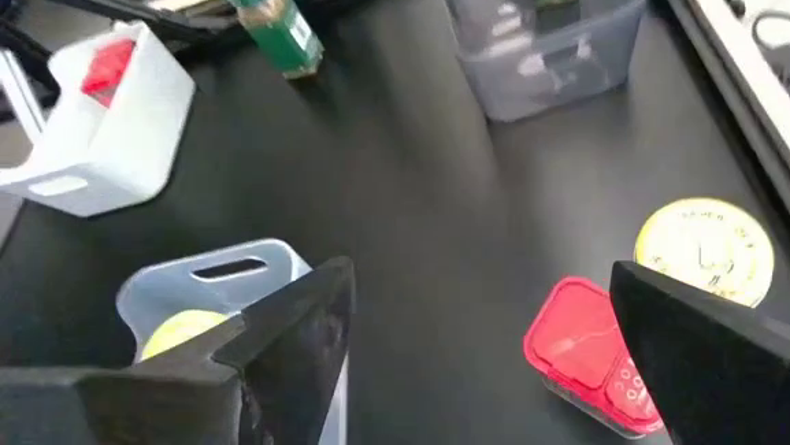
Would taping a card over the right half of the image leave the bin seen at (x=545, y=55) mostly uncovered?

no

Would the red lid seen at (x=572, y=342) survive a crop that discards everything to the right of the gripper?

no

